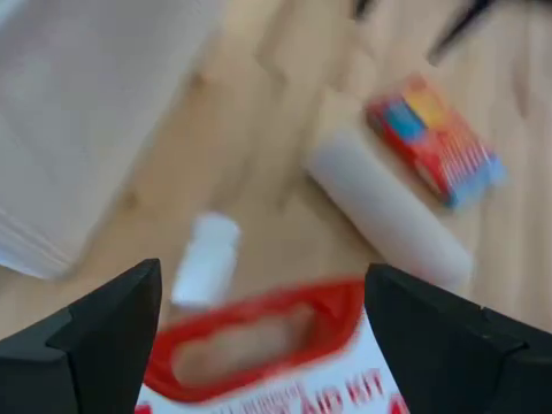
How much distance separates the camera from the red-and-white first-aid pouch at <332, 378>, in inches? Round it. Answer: 9 inches
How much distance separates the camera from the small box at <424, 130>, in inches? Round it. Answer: 14 inches
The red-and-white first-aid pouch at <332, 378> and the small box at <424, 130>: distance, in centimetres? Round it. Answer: 26 centimetres
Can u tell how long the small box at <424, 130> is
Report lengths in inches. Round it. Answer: 5 inches
